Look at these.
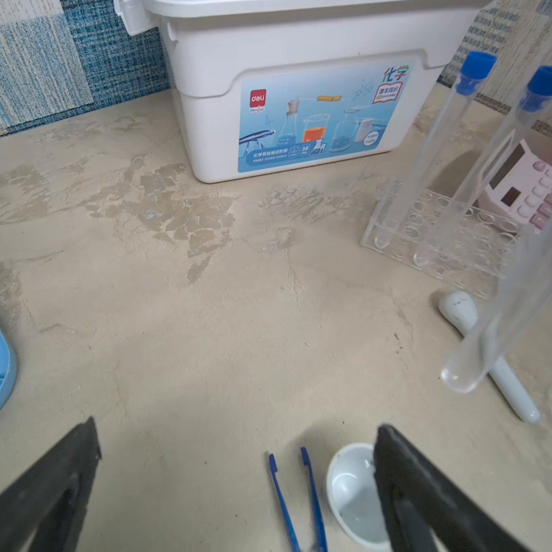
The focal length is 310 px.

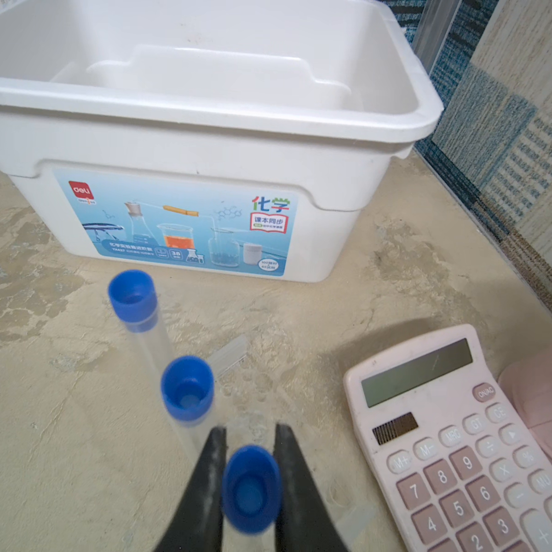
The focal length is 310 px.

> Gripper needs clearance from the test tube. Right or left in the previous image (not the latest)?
left
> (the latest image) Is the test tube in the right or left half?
left
